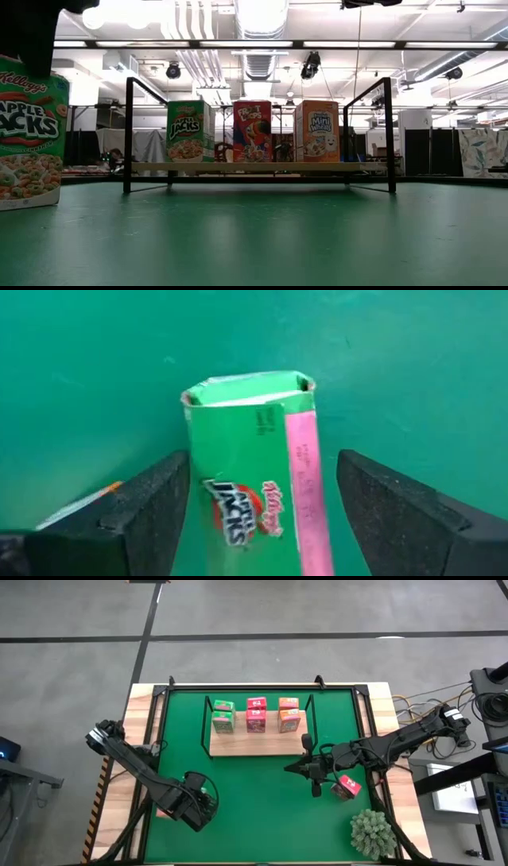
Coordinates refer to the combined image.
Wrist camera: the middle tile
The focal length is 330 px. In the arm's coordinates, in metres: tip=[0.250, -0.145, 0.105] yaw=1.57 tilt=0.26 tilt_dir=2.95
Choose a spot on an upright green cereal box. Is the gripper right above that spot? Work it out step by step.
Upright green cereal box: at (252, 469)
Going straight down, the gripper lands at: (264, 462)
Error right in the image ≈ -0.006 m
Error up in the image ≈ 0.001 m
Image right, in the arm's axes = (cos(yaw), sin(yaw)) = (cos(1.57), sin(1.57)) = (0.001, 1.000)
Image up, in the arm's axes = (-sin(yaw), cos(yaw)) = (-1.000, 0.001)
Move = error right × image right + error up × image up = -0.006 × (0.001, 1.000) + 0.001 × (-1.000, 0.001) = (-0.001, -0.006) m
New position = tip + move = (0.250, -0.145) + (-0.001, -0.006) = (0.249, -0.151) m
Distance to move = √((-0.001)² + (-0.006)²) = 0.006 m
Lined up (within 0.02 m)? 0.006 < 0.02, so yes
